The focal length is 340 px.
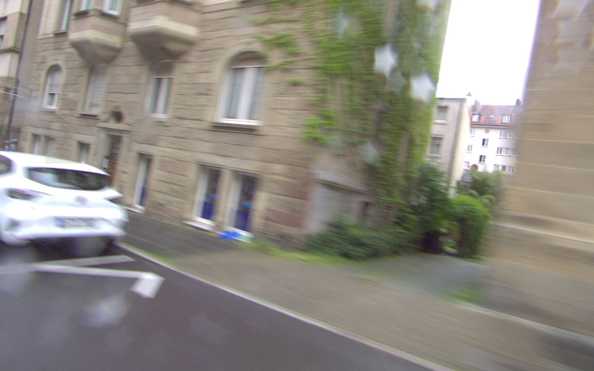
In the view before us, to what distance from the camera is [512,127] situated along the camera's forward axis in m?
5.94

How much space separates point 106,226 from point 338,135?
5562 mm

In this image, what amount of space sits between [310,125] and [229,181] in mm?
2667

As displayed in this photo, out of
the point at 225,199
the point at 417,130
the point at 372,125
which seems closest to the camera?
the point at 225,199

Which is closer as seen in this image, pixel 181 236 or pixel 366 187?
pixel 181 236

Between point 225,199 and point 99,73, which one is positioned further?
point 99,73

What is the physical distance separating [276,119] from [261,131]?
0.47m

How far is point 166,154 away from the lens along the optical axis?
33.3 ft

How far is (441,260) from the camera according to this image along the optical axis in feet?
50.8

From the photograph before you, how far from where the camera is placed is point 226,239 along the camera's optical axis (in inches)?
328

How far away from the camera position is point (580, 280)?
475cm

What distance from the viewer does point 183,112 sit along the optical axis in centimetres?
989

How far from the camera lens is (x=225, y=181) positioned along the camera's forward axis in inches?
346

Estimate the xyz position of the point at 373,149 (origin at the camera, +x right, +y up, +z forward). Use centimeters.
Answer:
(259, 118, 1139)

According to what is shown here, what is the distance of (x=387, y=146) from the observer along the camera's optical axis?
39.2 ft

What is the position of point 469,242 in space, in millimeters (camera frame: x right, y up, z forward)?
(10506, -3339, 20281)

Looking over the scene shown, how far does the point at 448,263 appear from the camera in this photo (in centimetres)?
1434

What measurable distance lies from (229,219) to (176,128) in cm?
323

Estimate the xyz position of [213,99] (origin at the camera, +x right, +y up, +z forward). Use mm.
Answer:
(-2255, 2244, 9298)

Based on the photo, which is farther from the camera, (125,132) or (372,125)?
(125,132)

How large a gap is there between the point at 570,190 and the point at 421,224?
11598 millimetres

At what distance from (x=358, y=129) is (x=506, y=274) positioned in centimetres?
553

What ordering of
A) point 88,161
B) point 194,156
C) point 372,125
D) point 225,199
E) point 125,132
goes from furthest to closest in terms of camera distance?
point 88,161 > point 125,132 > point 372,125 > point 194,156 > point 225,199
